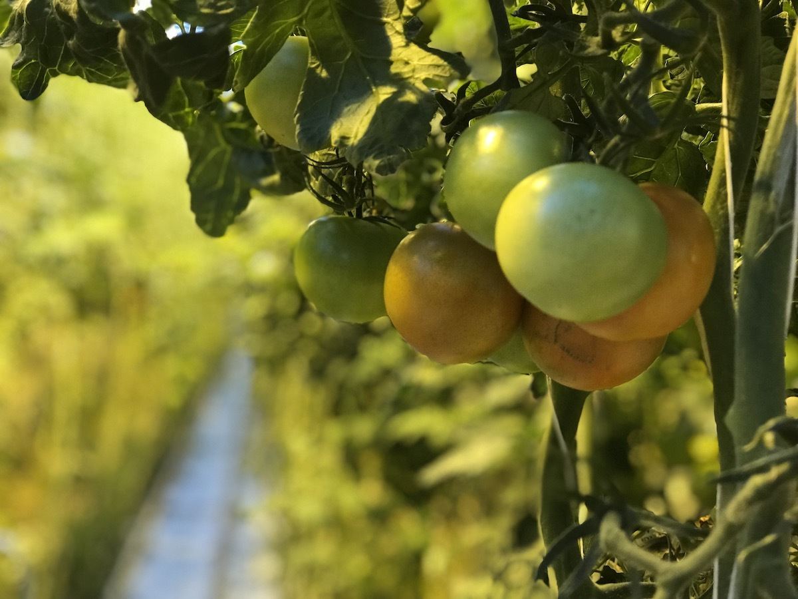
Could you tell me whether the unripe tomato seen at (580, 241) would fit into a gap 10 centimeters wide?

Yes

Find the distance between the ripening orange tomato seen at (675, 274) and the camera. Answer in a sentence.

The depth of the ripening orange tomato seen at (675, 274) is 50.6 centimeters.

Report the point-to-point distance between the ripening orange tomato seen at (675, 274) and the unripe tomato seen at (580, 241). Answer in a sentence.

The ripening orange tomato seen at (675, 274) and the unripe tomato seen at (580, 241) are 5.6 centimeters apart.

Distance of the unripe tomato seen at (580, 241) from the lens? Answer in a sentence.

From the viewpoint of this photo, the unripe tomato seen at (580, 241) is 47.5 centimeters away.

